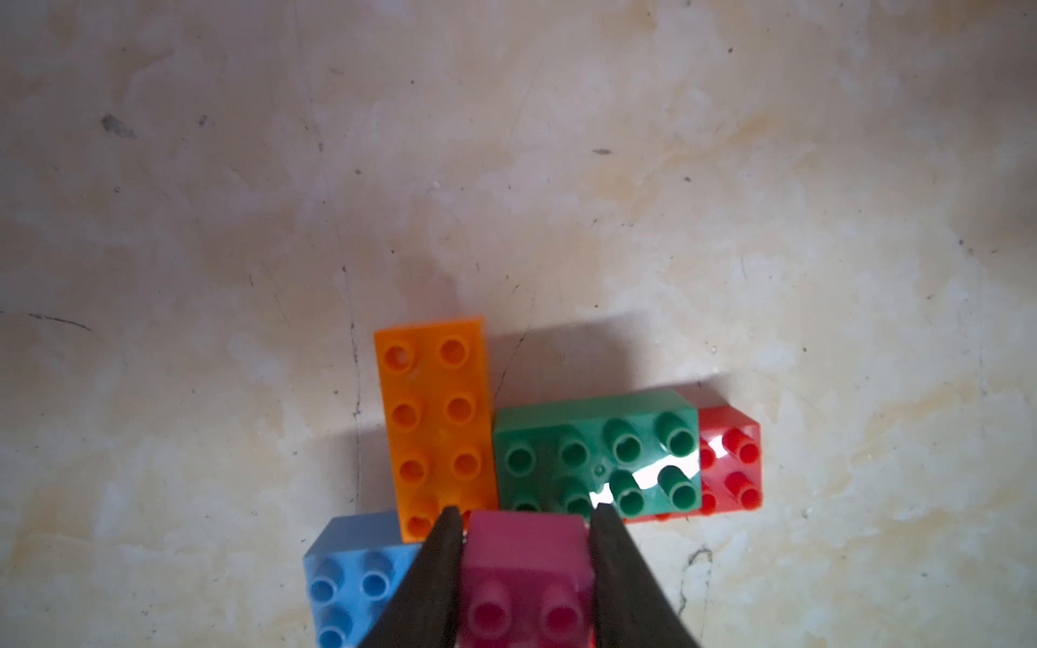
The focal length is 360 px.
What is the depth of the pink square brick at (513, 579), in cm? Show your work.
True size ~ 2.7 cm
Edges: (460, 579), (594, 580)
Size in the image = sqrt((594 - 460)**2 + (580 - 579)**2) = 134 px
Depth = focal length * true size / size in the image = 360 * 2.7 / 134 = 7.3 cm
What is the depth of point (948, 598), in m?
0.164
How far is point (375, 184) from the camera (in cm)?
13.8
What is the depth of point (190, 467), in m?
0.149
